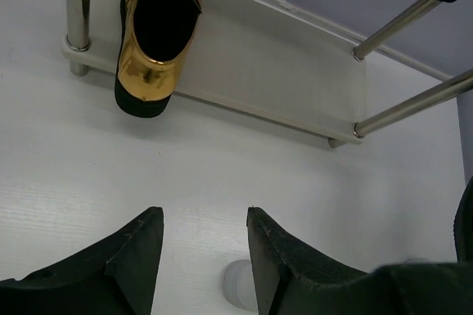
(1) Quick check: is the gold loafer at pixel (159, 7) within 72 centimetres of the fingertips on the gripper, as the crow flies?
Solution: yep
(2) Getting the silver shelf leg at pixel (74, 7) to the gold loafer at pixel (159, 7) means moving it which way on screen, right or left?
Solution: right
